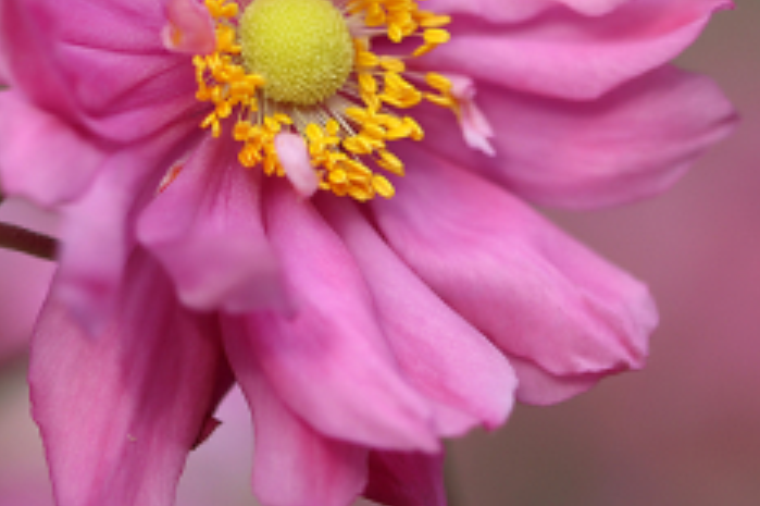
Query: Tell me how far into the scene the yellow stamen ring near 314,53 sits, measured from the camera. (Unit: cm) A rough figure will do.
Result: 15 cm
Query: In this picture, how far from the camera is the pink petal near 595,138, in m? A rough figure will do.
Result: 0.15 m
